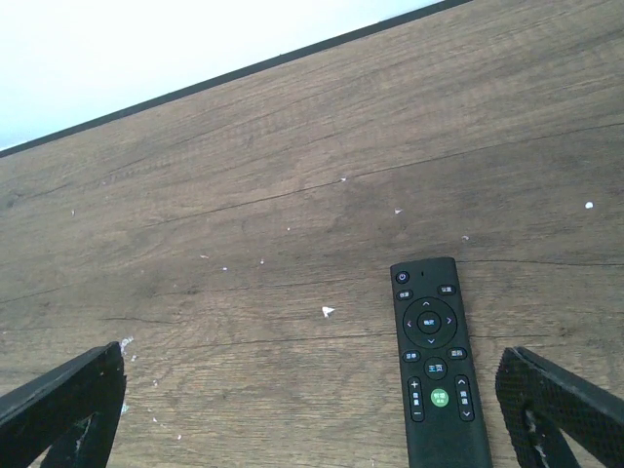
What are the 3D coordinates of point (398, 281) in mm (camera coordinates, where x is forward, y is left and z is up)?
(235, -54, -29)

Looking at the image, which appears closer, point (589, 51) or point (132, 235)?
point (589, 51)

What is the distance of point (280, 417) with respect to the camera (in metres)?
0.24

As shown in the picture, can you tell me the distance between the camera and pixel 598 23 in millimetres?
285

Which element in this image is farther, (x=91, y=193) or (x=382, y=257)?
(x=91, y=193)

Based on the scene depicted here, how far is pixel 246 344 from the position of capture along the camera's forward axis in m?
0.27

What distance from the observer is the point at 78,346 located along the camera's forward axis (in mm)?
323

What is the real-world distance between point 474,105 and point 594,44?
0.09m

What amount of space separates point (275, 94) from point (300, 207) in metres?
0.14

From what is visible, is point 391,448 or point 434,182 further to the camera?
point 434,182

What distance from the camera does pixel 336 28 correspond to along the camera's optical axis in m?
0.41

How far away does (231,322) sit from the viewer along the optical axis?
0.920ft

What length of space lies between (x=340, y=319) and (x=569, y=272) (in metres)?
0.14

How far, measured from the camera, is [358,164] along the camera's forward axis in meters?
0.30

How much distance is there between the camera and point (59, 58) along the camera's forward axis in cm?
43.7

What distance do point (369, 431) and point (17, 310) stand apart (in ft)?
1.19

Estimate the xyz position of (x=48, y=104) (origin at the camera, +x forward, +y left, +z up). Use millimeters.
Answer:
(499, 347, 171)

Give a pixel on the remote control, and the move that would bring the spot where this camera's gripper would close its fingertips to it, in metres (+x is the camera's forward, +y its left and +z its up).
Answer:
(434, 361), offset (0.112, -0.066, -0.035)
